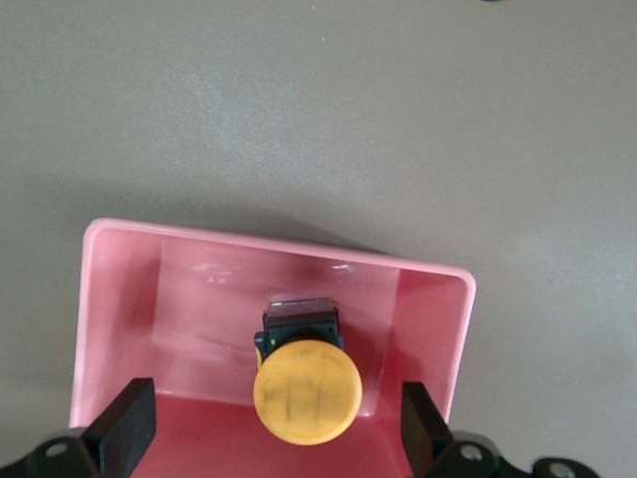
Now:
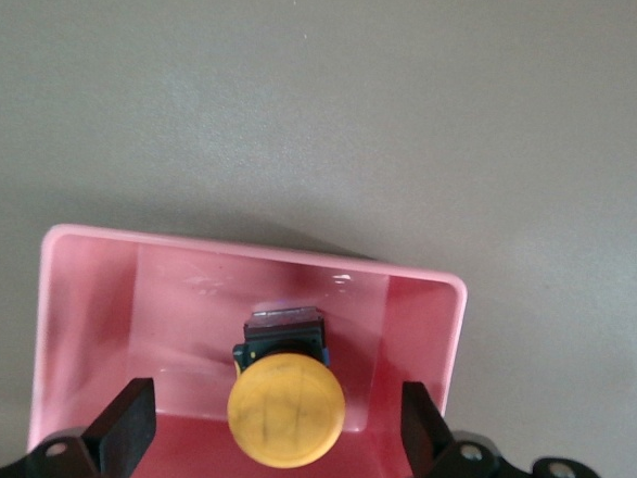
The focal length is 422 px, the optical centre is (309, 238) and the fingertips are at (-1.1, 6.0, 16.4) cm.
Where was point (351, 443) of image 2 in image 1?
[362, 427]
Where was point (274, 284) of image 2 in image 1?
[290, 275]
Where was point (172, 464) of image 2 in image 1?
[197, 443]
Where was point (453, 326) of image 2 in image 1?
[461, 318]
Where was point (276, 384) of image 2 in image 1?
[300, 368]
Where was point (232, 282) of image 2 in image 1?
[251, 274]
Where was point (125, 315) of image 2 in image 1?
[150, 304]
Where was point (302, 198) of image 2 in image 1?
[318, 194]
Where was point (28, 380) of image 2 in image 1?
[64, 365]
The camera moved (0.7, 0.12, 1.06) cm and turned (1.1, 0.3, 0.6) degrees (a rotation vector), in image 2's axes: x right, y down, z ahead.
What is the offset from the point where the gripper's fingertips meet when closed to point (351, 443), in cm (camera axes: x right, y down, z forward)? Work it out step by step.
In image 1: (362, 427)
Lens distortion: small, but the point shifts too little to triangulate reliably
Depth by eye ≈ 21.6 cm
Right of the camera = (x - centre x) × depth / focal length = (351 - 309) × 21.6 / 422 = 2.1 cm
Down from the camera = (y - centre y) × depth / focal length = (443 - 238) × 21.6 / 422 = 10.5 cm
From the fingertips = (right, down, depth) - fingertips = (2.1, 10.5, 21.6) - (-1.1, 6.0, 16.4) = (3.2, 4.5, 5.2) cm
Between the fingers? no
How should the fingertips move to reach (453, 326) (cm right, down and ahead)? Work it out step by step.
In image 1: (461, 318)
Lens distortion: small
Without the rotation = (461, 318) rotated by (-1.1, -0.3, -0.6) degrees = (460, 325)
Shift in x = 460 - 453 = 7 px, too small to triangulate
Depth by eye ≈ 15.4 cm
Right of the camera = (x - centre x) × depth / focal length = (453 - 309) × 15.4 / 422 = 5.3 cm
Down from the camera = (y - centre y) × depth / focal length = (326 - 238) × 15.4 / 422 = 3.2 cm
From the fingertips = (right, down, depth) - fingertips = (5.3, 3.2, 15.4) - (-1.1, 6.0, 16.4) = (6.4, -2.8, -1.0) cm
Between the fingers? no
